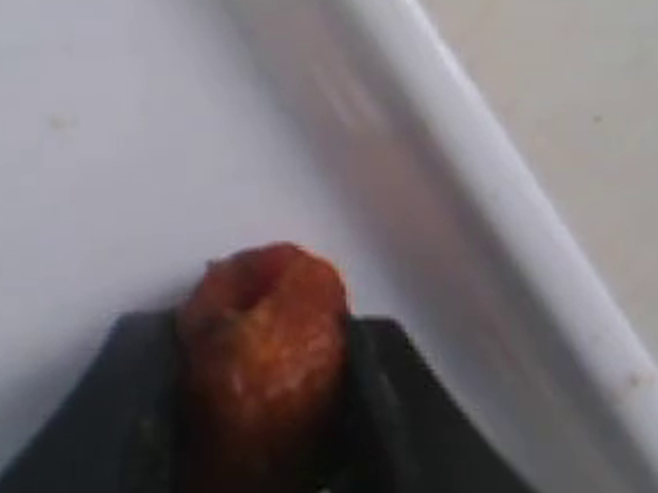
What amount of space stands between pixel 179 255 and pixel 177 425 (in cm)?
2.3

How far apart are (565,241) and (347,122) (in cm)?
2.8

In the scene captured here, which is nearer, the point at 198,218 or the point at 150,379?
the point at 150,379

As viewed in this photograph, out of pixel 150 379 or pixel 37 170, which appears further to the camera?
pixel 37 170

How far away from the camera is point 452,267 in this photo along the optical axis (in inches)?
4.98

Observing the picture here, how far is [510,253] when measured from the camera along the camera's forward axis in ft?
0.417

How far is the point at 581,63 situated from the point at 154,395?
5.9cm

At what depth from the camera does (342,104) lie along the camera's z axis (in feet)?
0.398

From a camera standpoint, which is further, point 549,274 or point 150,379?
point 549,274

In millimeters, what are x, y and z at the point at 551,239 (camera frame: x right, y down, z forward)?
(24, -1, 127)

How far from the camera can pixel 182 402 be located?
10.8cm

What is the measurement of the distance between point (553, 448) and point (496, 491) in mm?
48

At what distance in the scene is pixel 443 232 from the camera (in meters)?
0.126

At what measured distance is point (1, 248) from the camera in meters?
0.123

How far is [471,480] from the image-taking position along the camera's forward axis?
8.8 centimetres

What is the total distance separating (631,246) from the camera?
12.8 centimetres

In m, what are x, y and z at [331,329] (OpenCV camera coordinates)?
(0.000, 0.008, 0.107)

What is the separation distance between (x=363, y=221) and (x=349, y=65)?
0.017 meters

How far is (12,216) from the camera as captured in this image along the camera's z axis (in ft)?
0.399

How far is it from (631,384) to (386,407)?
4.5 cm

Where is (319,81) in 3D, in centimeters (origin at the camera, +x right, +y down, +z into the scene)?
(-0.1, -1.8, 12.0)
